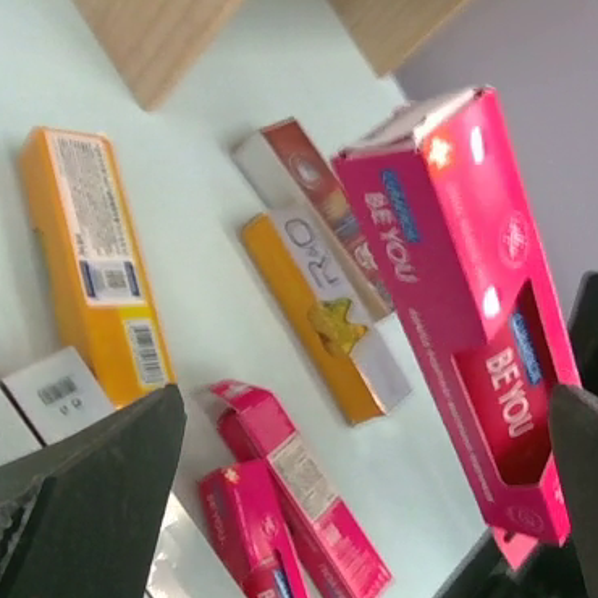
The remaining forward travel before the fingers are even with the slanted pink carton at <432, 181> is 0.053m.
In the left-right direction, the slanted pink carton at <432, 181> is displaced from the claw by 0.018m right.
